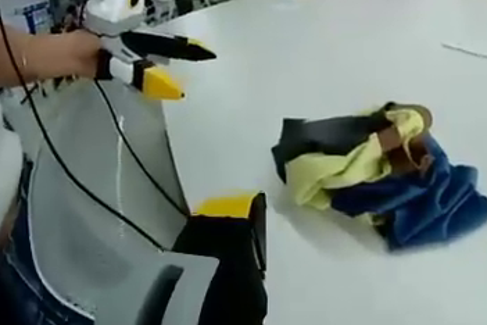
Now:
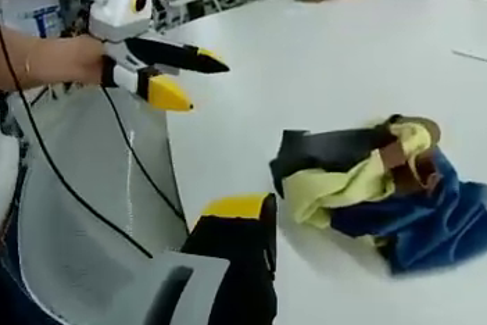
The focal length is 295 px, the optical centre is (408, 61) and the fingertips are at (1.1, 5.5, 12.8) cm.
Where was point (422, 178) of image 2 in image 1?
[416, 159]
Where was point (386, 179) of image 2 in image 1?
[382, 161]
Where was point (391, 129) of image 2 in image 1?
[387, 116]
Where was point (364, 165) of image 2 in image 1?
[362, 148]
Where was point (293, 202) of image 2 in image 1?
[295, 184]
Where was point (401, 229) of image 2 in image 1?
[398, 207]
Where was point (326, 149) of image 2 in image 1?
[327, 134]
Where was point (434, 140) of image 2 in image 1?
[427, 126]
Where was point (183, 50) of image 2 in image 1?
[174, 41]
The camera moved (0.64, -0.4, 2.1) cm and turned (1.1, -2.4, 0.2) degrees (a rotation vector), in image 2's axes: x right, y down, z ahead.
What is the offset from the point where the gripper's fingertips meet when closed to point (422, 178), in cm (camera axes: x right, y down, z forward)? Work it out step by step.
Match in image 1: (416, 159)
Lens distortion: too large to triangulate
Estimated depth ~ 24.8 cm
Right of the camera ~ 1.2 cm
Down from the camera ~ 10.4 cm
Offset = (right, down, depth) - fingertips = (1.2, 10.4, 24.8) - (1.1, 5.5, 12.8) = (0.1, 4.9, 12.0) cm
Between the fingers? no
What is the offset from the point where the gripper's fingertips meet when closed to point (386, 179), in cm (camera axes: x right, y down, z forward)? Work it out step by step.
Match in image 1: (382, 161)
Lens distortion: too large to triangulate
Estimated depth ~ 23.6 cm
Right of the camera ~ -1.9 cm
Down from the camera ~ 10.0 cm
Offset = (right, down, depth) - fingertips = (-1.9, 10.0, 23.6) - (1.1, 5.5, 12.8) = (-3.0, 4.5, 10.8) cm
Between the fingers? no
